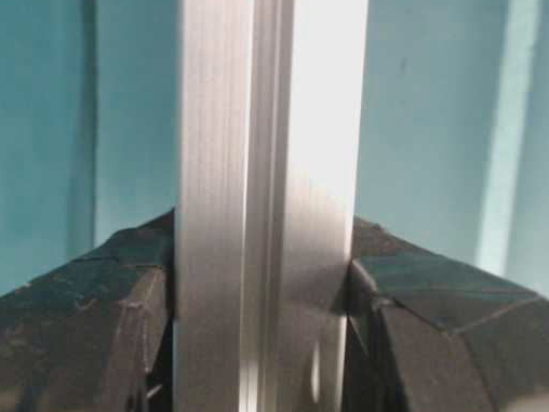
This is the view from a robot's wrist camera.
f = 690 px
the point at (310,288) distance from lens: 117 millimeters
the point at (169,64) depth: 310 millimeters
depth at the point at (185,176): 113 millimeters
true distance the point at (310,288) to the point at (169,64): 216 millimeters
